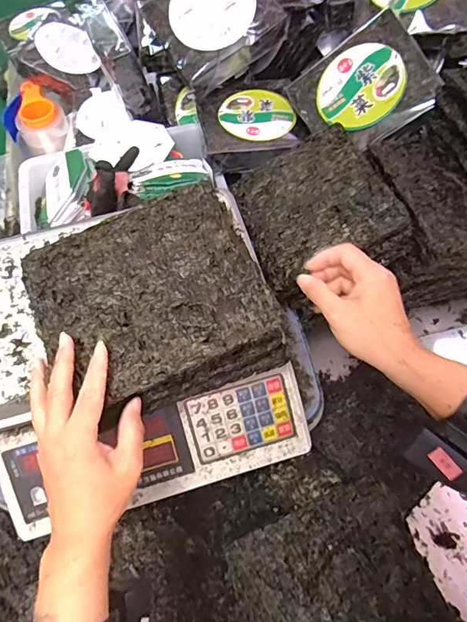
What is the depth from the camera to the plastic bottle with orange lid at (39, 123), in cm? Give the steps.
Edges: (27, 81), (51, 153)
Actual size across the view ≈ 17.9 cm
Apparent size = √((51 − 27)² + (153 − 81)²) = 76 px
Focal length ≈ 450 px
Depth = focal length × actual size ÷ apparent size = 450 × 17.9 ÷ 76 = 106.0 cm
